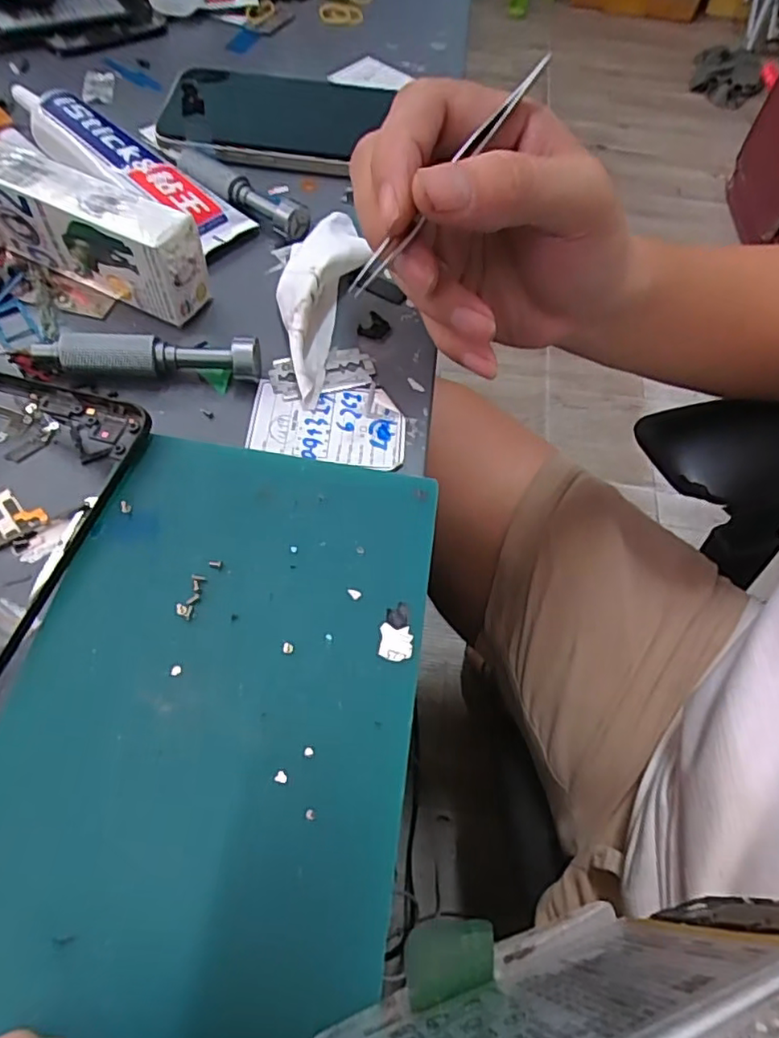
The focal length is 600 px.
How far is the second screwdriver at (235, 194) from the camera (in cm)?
29.3
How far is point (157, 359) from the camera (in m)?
0.229
